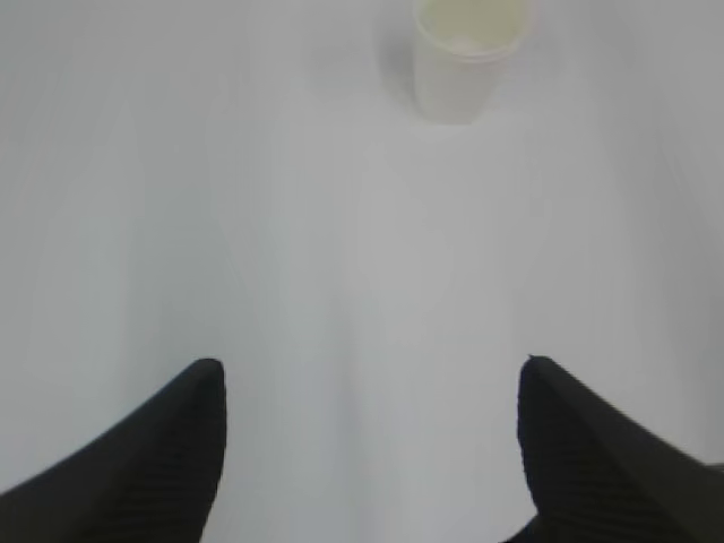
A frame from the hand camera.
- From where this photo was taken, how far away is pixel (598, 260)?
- Approximately 36.9 centimeters.
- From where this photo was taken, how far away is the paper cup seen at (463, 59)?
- Approximately 32.9 centimeters.
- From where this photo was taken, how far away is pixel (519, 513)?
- Approximately 31.9 centimeters.
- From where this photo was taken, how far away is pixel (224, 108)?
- Approximately 41.3 centimeters.
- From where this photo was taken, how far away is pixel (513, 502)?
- Approximately 32.1 centimeters.
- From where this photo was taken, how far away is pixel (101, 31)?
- Approximately 43.7 centimeters.
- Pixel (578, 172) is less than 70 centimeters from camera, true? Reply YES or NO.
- YES.
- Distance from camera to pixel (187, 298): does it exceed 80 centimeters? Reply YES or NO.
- NO.
